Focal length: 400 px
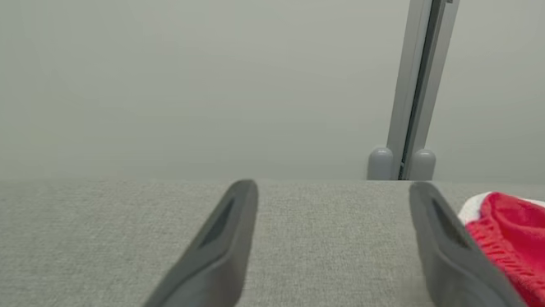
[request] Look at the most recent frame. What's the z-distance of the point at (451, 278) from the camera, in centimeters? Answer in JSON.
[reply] {"result_cm": 7.2}
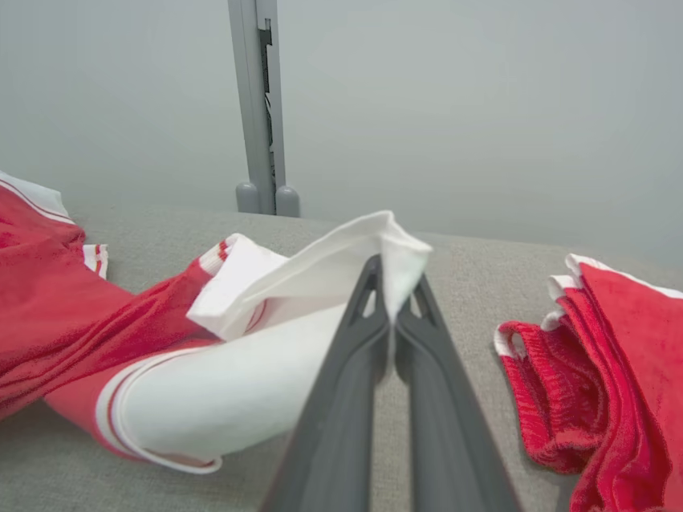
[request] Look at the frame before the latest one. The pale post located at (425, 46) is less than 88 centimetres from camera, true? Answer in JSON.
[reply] {"result": true}
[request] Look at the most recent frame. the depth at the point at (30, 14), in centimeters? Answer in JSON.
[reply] {"result_cm": 60.0}
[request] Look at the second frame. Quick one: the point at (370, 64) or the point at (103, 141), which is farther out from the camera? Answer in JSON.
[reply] {"result": "point at (103, 141)"}
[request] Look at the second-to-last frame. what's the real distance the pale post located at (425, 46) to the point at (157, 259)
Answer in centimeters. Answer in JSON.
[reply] {"result_cm": 48.4}
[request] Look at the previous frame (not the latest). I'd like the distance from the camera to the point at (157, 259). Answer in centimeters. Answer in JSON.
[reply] {"result_cm": 25.6}
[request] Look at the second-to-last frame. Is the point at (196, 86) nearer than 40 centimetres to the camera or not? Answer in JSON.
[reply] {"result": false}
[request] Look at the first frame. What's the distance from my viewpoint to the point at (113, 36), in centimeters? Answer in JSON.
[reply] {"result_cm": 58.8}
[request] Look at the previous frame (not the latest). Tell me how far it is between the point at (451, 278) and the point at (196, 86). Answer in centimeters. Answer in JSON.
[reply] {"result_cm": 56.9}
